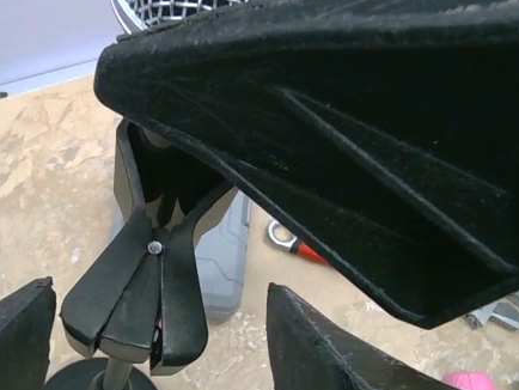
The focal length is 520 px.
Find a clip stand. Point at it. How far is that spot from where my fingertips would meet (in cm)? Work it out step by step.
Where the fingertips would meet: pixel (160, 296), depth ≈ 14.8 cm
Clip stand: pixel (133, 311), depth ≈ 13.7 cm
Ahead = object depth - fingertip depth = 13.7 - 14.8 = -1.1 cm
Right of the fingertips ≈ -0.7 cm
Down from the fingertips ≈ 0.2 cm
Total distance = sqrt(ahead^2 + right^2 + down^2) = sqrt((-1.1)^2 + (-0.7)^2 + 0.2^2) = 1.3 cm
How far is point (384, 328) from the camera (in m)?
0.465
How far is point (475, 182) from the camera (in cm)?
7.9
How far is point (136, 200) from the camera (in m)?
0.150
